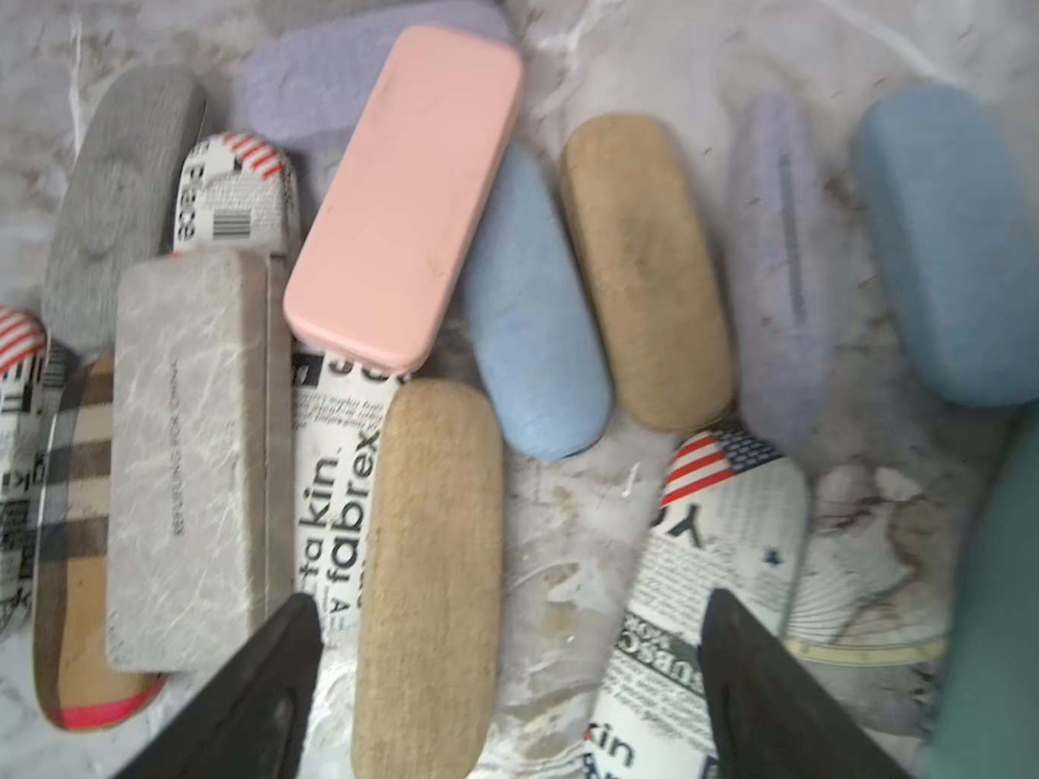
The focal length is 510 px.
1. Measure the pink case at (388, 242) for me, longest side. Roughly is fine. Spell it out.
Six inches.
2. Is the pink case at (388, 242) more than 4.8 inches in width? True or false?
False.
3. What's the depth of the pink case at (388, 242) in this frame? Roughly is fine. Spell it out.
Nine inches.
